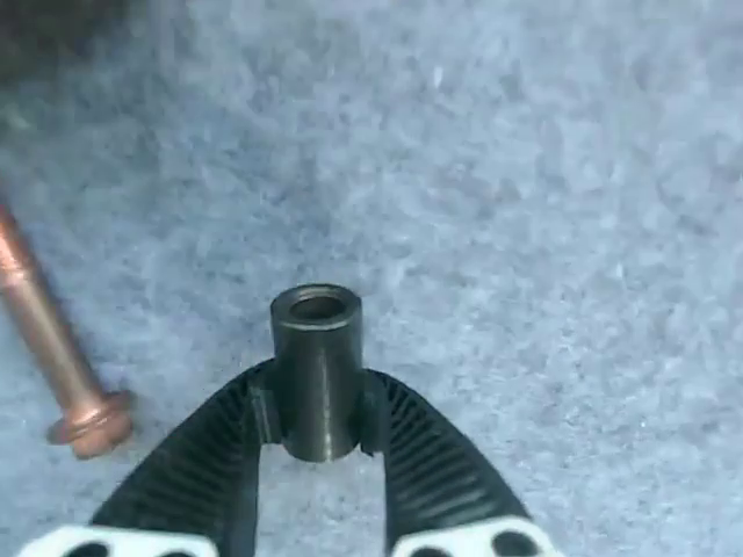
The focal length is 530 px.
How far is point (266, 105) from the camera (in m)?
0.112
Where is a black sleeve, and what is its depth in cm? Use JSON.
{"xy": [317, 371], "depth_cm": 10.2}
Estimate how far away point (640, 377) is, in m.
0.133
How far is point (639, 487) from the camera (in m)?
0.144
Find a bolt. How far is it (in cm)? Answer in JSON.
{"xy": [48, 349], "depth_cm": 12.2}
